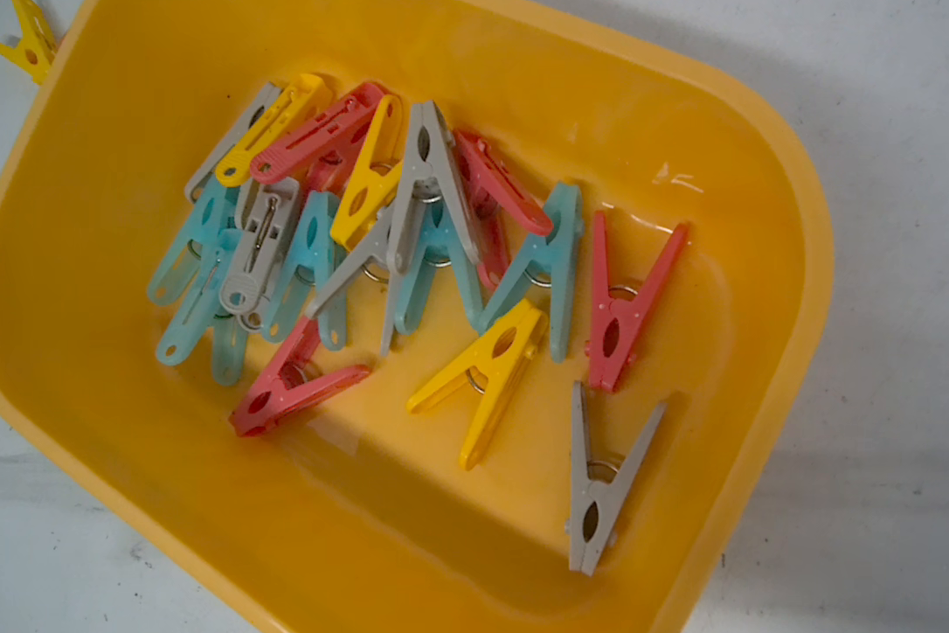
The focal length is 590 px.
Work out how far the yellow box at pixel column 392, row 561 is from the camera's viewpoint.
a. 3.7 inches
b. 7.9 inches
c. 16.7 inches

b.

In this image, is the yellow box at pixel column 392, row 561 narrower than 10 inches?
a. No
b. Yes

b.

